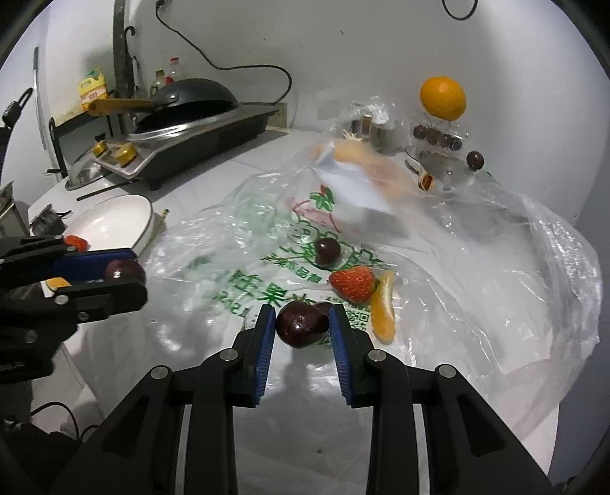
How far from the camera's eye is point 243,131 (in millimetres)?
459

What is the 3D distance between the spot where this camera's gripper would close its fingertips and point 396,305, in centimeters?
8.9

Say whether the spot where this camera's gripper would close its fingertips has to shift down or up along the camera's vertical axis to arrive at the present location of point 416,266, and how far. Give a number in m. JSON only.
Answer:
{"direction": "up", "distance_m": 0.022}

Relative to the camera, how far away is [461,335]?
0.522ft

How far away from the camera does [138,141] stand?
0.345 metres

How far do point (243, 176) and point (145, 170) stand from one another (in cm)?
16.7

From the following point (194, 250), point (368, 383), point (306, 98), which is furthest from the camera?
point (306, 98)

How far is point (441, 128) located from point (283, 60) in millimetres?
455

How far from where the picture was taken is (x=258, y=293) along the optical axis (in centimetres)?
20.2

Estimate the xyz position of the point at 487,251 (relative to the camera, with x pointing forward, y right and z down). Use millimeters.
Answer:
(261, 265, 4)

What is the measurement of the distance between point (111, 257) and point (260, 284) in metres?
0.128

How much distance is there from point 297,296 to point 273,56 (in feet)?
2.154

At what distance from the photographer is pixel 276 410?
132 mm

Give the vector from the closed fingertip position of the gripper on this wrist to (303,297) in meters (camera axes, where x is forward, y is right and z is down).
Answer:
(0.075, 0.001, 0.006)

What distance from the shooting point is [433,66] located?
357 millimetres

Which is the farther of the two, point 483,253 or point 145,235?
point 483,253

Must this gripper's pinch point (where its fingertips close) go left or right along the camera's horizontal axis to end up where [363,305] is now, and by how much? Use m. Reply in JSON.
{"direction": "right", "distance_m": 0.052}

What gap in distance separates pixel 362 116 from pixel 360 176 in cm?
31.4

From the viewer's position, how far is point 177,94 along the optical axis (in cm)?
40.5

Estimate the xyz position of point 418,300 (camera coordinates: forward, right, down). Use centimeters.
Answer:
(16.5, 9.2, 4.1)

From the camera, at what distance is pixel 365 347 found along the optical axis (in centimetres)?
8.6

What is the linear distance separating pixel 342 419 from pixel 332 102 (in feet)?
2.115

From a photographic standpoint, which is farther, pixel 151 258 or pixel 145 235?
pixel 145 235

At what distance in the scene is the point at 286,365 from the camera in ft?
0.519

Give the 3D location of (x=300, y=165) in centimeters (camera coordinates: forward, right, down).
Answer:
(20.3, -0.1, -7.5)

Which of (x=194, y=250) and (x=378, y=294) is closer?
(x=378, y=294)

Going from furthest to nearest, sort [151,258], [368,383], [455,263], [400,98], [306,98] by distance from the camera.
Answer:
[306,98] → [400,98] → [455,263] → [151,258] → [368,383]
